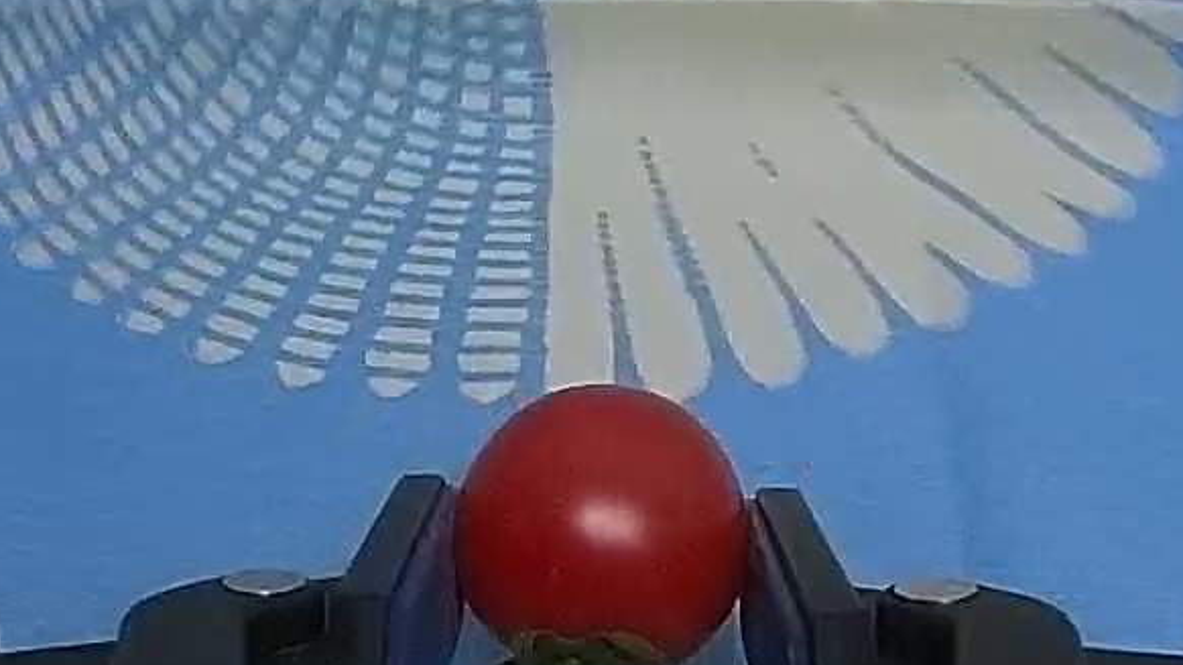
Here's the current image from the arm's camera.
[request] Please report the distance between the lens and the red cherry tomato near (604, 517). In millimeters, please. No need to be exact. Leave out the unit.
[reply] 131
[request] What's the actual width across the red cherry tomato near (604, 517)? In millimeters, please. No need to be exact. Leave out the unit.
[reply] 28
